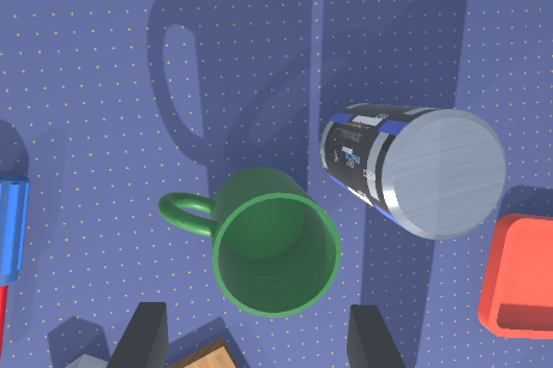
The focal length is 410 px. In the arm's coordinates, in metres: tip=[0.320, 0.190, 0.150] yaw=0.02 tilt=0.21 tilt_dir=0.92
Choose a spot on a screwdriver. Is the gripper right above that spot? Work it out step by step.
Screwdriver: at (4, 249)
Going straight down, the gripper lands at: (230, 201)
Offset right in the image ≈ -0.151 m
Offset up in the image ≈ -0.026 m
Image right, in the arm's axes = (cos(yaw), sin(yaw)) = (cos(0.02), sin(0.02)) = (1.000, 0.020)
Image up, in the arm's axes = (-sin(yaw), cos(yaw)) = (-0.020, 1.000)
Move = offset right × image right + offset up × image up = -0.151 × (1.000, 0.020) + (-0.026) × (-0.020, 1.000) = (-0.150, -0.029) m
Target = tip + move = (0.320, 0.190) + (-0.150, -0.029) = (0.170, 0.161) m
Length of the move = √((-0.150)² + (-0.029)²) = 0.153 m
Lined up (within 0.02 m)? 0.153 ≥ 0.02, so no
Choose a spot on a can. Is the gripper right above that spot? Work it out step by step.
Can: at (418, 164)
Going straight down, the gripper lands at: (230, 201)
Offset right in the image ≈ 0.082 m
Offset up in the image ≈ 0.047 m
Image right, in the arm's axes = (cos(yaw), sin(yaw)) = (cos(0.02), sin(0.02)) = (1.000, 0.020)
Image up, in the arm's axes = (-sin(yaw), cos(yaw)) = (-0.020, 1.000)
Move = offset right × image right + offset up × image up = 0.082 × (1.000, 0.020) + 0.047 × (-0.020, 1.000) = (0.081, 0.049) m
Target = tip + move = (0.320, 0.190) + (0.081, 0.049) = (0.401, 0.239) m
Length of the move = √(0.081² + 0.049²) = 0.095 m
Lined up (within 0.02 m)? 0.095 ≥ 0.02, so no
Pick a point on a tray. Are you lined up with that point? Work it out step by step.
Tray: at (529, 278)
Going straight down, the gripper lands at: (230, 201)
Offset right in the image ≈ 0.257 m
Offset up in the image ≈ -0.072 m
Image right, in the arm's axes = (cos(yaw), sin(yaw)) = (cos(0.02), sin(0.02)) = (1.000, 0.020)
Image up, in the arm's axes = (-sin(yaw), cos(yaw)) = (-0.020, 1.000)
Move = offset right × image right + offset up × image up = 0.257 × (1.000, 0.020) + (-0.072) × (-0.020, 1.000) = (0.258, -0.067) m
Target = tip + move = (0.320, 0.190) + (0.258, -0.067) = (0.578, 0.123) m
Length of the move = √(0.258² + (-0.067)²) = 0.267 m
Lined up (within 0.02 m)? 0.267 ≥ 0.02, so no
